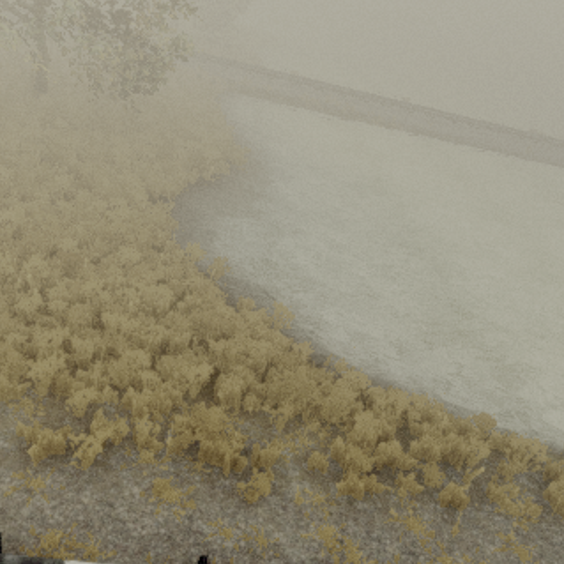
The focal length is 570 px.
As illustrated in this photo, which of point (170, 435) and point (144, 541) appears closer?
point (144, 541)

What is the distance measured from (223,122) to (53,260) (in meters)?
14.0

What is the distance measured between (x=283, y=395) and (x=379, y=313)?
519 cm

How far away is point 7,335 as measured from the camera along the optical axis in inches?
356

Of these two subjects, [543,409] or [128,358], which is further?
[543,409]

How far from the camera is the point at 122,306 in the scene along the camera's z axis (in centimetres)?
1072

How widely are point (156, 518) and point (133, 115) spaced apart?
1865 cm

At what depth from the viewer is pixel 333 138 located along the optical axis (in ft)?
96.2

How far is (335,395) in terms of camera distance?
30.8ft

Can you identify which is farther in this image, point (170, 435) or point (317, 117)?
point (317, 117)

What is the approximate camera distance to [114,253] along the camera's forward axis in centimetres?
1254

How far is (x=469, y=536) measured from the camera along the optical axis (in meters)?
7.90

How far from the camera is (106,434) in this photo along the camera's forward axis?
692 centimetres

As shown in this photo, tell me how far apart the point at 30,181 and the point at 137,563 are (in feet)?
36.0

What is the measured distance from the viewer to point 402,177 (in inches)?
1036

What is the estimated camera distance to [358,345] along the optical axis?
12.3m

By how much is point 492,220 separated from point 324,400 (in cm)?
1730

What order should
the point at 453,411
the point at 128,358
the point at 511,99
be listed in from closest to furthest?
1. the point at 128,358
2. the point at 453,411
3. the point at 511,99

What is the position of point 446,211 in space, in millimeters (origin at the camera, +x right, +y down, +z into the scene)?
(6355, -2657, 23444)

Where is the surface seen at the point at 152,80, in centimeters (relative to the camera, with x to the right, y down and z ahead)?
(-427, -645, 1882)

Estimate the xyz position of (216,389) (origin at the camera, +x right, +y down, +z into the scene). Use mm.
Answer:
(-1102, 1800, 9140)

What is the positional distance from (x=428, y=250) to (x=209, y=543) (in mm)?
14120

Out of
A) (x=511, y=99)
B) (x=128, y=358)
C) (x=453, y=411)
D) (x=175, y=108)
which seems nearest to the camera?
(x=128, y=358)
